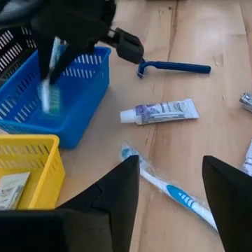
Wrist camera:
Prompt: Is the blue-handled razor at pixel (174, 67) right of the gripper or left of it?
Response: Going by the photo, right.

Prompt: Which one is less far from the gripper tips: the white-and-blue toothbrush at pixel (167, 190) or the white mini tube at pixel (158, 112)?
Response: The white-and-blue toothbrush is nearer.

Prompt: What forward distance along the gripper's axis separates the fingertips from the blue-handled razor at pixel (174, 67)?
Response: Around 0.272 m to go.

